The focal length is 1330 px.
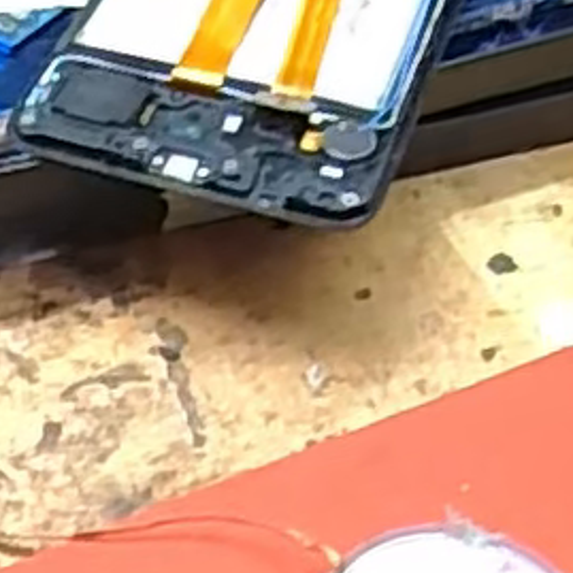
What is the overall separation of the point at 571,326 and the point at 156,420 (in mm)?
84

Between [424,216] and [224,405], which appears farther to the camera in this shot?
[424,216]

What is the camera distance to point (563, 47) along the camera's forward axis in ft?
0.92

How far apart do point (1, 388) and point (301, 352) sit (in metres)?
0.06

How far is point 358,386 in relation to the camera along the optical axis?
0.855 ft

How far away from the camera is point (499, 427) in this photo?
24.9cm

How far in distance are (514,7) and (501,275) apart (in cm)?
5.9

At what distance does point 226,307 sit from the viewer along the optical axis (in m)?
0.27

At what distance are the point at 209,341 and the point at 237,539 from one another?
49 mm

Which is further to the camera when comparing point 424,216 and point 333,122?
point 424,216

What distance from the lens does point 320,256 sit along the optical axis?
0.925 ft

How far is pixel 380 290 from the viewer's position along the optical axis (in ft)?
0.91

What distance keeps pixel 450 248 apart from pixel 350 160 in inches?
1.87

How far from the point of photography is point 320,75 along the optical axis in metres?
0.26

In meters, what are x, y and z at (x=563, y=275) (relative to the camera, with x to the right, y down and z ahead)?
(0.056, -0.002, 0.280)

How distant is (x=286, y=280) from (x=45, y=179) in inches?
2.17

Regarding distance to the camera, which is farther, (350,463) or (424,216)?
(424,216)

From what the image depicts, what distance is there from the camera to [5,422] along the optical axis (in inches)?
9.94

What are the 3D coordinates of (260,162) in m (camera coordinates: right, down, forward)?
(-0.005, -0.023, 0.246)

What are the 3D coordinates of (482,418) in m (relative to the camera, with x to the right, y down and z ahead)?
(0.036, 0.024, 0.251)

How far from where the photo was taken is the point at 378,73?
0.26 m
